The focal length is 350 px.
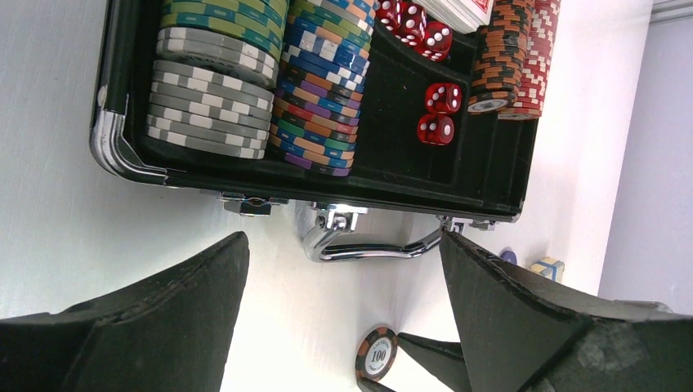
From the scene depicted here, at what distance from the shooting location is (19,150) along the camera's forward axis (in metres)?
0.112

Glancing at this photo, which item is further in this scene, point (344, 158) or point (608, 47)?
point (608, 47)

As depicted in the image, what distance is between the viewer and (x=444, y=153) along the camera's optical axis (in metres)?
0.240

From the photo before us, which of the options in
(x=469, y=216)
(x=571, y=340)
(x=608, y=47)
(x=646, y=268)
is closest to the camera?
(x=571, y=340)

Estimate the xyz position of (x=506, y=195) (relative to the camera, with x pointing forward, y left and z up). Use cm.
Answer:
(29.5, -13.3, 0.1)

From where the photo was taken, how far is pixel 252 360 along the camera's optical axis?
18.0 centimetres

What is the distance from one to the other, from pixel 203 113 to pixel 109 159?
0.098ft

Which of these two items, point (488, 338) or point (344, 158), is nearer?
point (488, 338)

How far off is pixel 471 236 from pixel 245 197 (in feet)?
0.787

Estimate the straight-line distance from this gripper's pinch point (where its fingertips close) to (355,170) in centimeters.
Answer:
3.5

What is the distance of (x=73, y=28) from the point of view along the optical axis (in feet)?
0.382

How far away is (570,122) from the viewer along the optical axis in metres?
0.449

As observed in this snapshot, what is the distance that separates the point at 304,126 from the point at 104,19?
0.078m

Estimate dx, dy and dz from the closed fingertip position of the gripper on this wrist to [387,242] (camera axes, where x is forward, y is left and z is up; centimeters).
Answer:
(8.9, -2.8, -1.3)

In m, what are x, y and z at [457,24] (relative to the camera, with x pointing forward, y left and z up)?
(0.221, -0.069, 0.110)

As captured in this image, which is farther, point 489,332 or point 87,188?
point 87,188

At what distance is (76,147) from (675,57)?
942mm

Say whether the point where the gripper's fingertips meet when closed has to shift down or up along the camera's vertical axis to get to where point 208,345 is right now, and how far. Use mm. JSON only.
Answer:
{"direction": "down", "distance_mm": 27}

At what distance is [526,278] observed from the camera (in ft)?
0.302

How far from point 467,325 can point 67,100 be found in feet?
0.508

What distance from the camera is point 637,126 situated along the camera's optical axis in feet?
2.290

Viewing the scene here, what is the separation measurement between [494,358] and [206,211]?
0.124 metres

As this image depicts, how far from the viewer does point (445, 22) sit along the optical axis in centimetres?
21.8

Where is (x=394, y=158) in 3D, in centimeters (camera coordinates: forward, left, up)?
(22.1, -2.9, 2.5)

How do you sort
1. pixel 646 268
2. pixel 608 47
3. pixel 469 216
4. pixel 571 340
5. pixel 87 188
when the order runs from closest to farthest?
1. pixel 571 340
2. pixel 87 188
3. pixel 469 216
4. pixel 608 47
5. pixel 646 268

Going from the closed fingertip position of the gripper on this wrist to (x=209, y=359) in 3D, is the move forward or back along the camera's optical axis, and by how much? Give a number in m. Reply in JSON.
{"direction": "back", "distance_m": 0.043}

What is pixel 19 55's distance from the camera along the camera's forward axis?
10.9 centimetres
